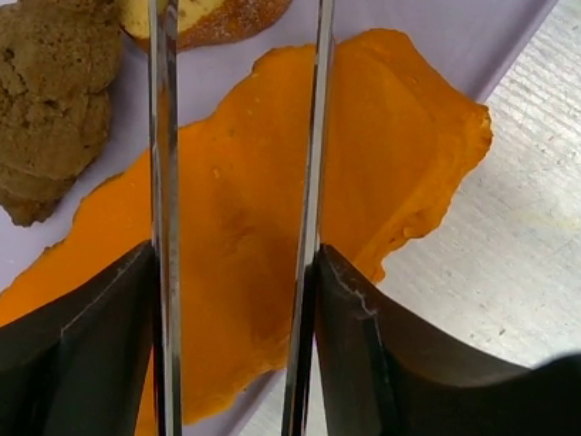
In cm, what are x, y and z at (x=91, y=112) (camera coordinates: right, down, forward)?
(-6.9, -3.7, 18.8)

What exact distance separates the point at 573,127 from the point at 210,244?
0.13 metres

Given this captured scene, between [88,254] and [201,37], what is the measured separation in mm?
90

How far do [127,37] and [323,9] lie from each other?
0.269 ft

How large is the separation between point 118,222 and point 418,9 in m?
0.13

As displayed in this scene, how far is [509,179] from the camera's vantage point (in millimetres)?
202

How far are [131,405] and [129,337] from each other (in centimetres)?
1.6

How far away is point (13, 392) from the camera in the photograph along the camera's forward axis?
6.2 centimetres

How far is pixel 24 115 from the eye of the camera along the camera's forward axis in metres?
0.18

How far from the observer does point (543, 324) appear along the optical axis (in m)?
0.21

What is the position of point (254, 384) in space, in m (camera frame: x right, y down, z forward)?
(-0.015, 0.070, 0.239)

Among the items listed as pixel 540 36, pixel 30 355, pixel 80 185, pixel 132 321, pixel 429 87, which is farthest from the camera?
pixel 80 185

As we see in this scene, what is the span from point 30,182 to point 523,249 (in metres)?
0.18

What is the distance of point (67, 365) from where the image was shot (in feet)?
0.26

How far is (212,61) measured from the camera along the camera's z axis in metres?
0.21

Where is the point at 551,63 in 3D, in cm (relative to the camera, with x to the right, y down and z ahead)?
(8.9, -5.3, 19.1)

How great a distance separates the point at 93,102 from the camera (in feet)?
0.62

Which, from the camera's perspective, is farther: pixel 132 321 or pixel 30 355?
pixel 132 321

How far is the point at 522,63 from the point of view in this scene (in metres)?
0.19

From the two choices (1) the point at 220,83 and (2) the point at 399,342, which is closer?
(2) the point at 399,342

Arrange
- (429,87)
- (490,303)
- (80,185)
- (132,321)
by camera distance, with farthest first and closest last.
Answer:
(80,185)
(490,303)
(429,87)
(132,321)

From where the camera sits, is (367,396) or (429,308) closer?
(367,396)

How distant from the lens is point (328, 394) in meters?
0.12
